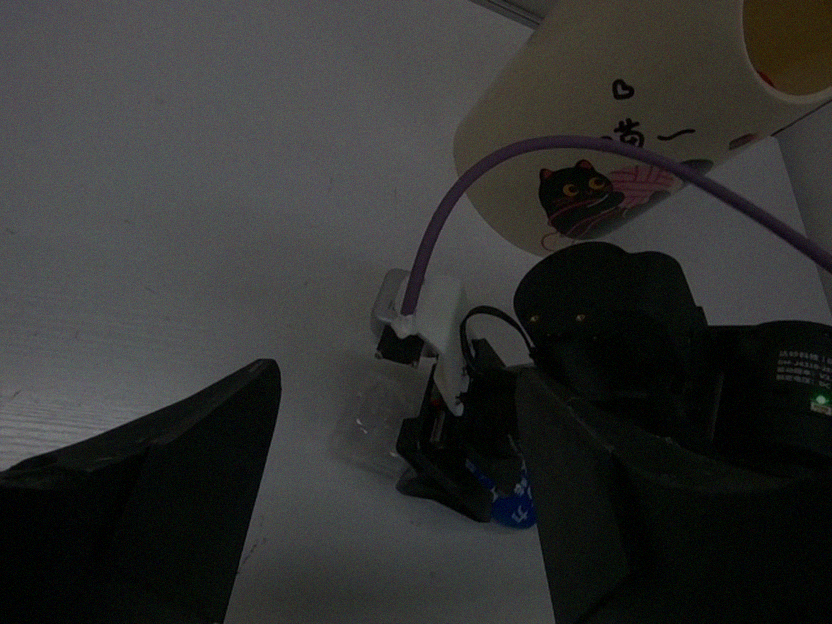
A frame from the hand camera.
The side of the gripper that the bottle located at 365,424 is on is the left.
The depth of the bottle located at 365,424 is 407 mm.
